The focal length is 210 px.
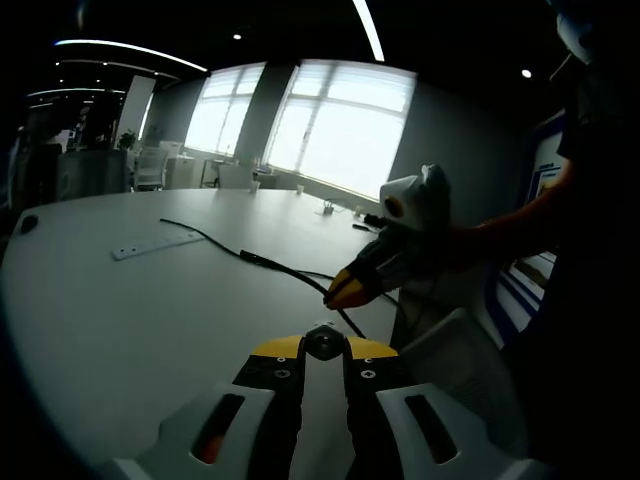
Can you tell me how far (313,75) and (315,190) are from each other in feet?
6.355

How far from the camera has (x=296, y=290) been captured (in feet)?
1.594

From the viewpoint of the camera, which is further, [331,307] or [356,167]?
[356,167]

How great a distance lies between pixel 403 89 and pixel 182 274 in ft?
9.973

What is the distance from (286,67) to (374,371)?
4014 mm

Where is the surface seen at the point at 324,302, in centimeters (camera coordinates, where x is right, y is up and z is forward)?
(0.1, -7.0, 23.8)

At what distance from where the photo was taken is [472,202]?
198.4 cm

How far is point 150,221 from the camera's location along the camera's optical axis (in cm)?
52.3

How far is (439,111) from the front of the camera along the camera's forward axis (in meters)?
1.936

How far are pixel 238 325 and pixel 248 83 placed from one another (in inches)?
171.92

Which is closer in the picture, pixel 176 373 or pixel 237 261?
pixel 176 373

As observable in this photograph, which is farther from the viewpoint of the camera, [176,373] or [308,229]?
[308,229]

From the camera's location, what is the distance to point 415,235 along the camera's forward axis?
219 mm

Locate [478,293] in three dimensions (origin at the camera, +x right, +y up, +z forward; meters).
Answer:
(1.873, -0.618, 2.002)

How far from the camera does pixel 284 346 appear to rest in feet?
0.310

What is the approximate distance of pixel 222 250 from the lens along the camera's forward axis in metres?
0.541

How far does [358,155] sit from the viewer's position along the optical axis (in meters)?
2.577
